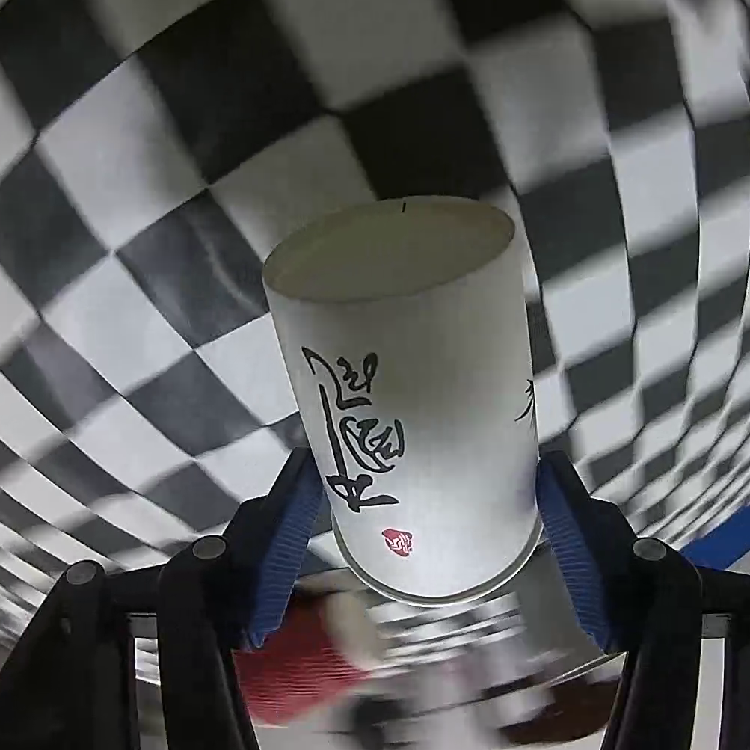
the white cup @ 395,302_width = 5.0 centimetres
